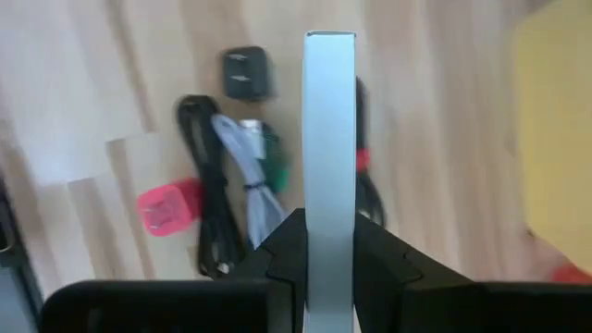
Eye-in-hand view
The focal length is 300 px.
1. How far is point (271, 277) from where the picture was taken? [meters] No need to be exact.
The camera is 0.06 m from point (271, 277).
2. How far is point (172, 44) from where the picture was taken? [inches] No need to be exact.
Estimated at 9 in.
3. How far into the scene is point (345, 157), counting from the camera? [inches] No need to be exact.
Looks like 3 in.
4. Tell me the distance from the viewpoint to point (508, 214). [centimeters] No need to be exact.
The depth is 24 cm.
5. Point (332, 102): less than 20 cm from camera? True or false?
True.
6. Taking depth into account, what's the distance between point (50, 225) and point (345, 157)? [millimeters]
It's about 292 mm.
